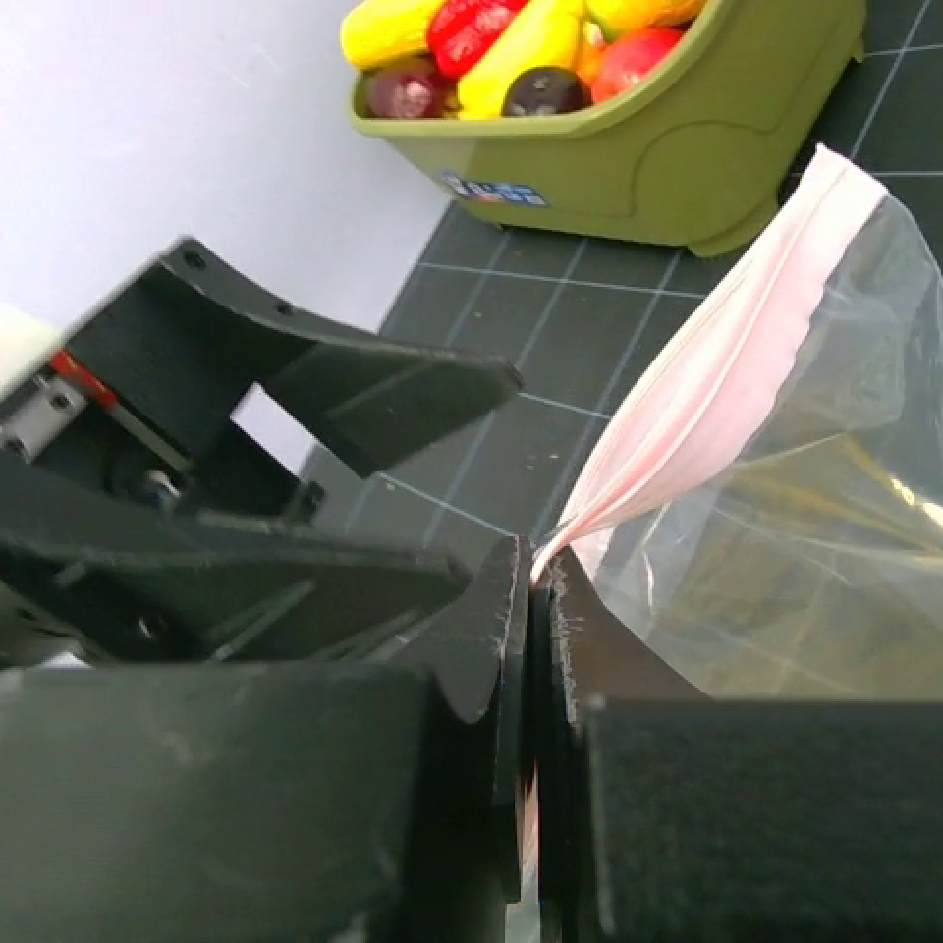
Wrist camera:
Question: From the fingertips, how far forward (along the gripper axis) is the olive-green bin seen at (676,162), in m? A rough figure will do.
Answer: 0.37 m

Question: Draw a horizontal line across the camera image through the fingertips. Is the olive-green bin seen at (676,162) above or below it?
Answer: above

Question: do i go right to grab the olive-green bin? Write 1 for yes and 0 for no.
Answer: 1

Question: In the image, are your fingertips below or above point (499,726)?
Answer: above

